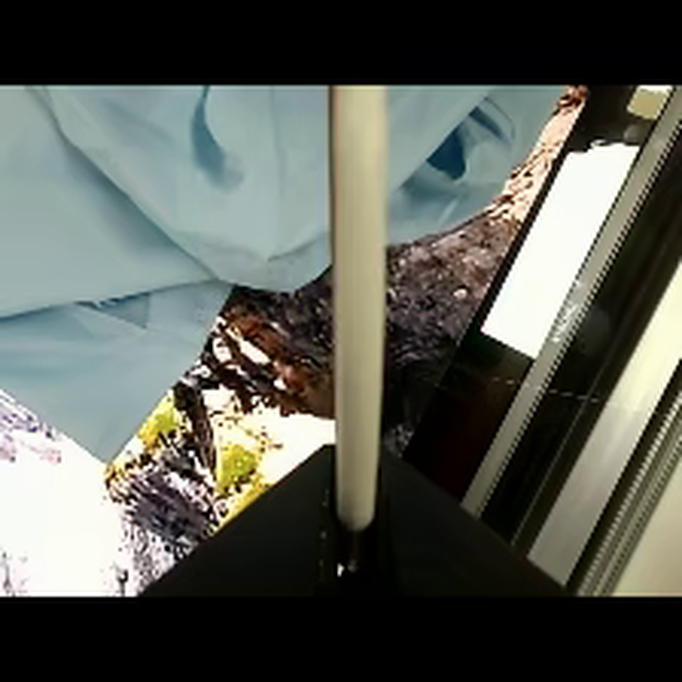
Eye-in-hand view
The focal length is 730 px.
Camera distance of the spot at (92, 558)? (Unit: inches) 13.4 in
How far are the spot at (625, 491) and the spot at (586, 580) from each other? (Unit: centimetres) 4.7 cm
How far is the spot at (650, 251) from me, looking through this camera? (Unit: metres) 0.357 m
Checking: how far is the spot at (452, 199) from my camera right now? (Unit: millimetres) 315 mm
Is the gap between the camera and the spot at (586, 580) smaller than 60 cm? yes
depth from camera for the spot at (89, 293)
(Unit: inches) 11.3 in
